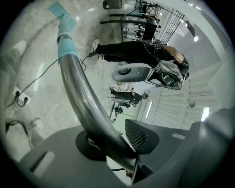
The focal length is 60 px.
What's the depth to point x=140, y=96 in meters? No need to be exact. 2.4
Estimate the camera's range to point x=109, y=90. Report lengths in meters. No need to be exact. 2.4
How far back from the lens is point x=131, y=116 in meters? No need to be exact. 4.8
